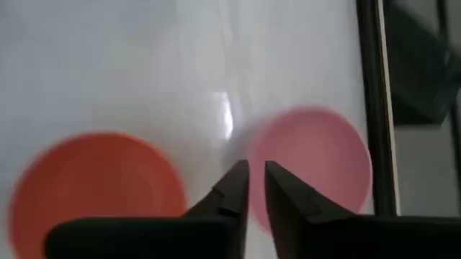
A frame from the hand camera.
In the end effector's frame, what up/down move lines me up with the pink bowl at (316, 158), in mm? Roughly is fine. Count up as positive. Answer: -80
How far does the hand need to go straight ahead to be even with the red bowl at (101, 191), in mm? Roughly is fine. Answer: 118
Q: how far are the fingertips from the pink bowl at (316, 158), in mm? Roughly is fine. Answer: 207
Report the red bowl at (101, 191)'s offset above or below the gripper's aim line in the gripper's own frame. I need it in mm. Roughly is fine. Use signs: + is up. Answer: -96
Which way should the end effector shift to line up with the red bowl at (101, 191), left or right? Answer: left
